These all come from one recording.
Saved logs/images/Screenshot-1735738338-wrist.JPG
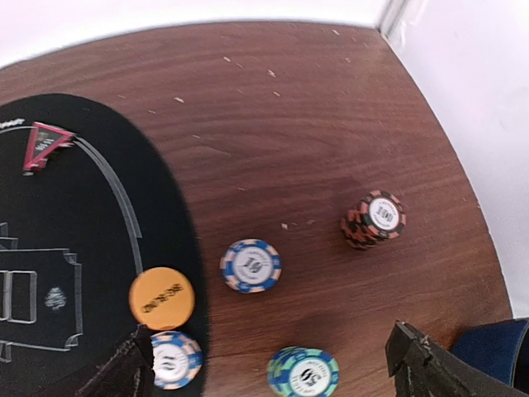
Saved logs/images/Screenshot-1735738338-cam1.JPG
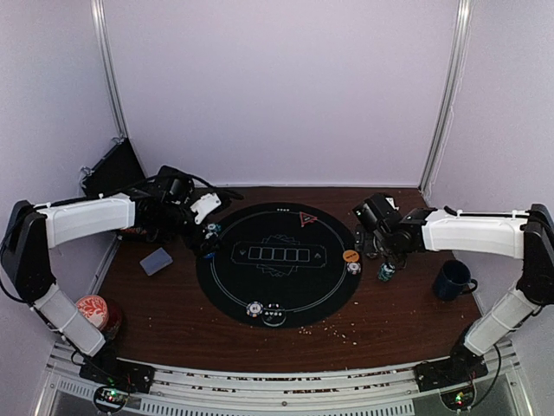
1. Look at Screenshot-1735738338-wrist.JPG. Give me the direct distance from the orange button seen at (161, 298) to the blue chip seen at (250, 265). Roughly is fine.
About 3 inches.
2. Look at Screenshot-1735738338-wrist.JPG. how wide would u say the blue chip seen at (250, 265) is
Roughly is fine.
About 2 inches.
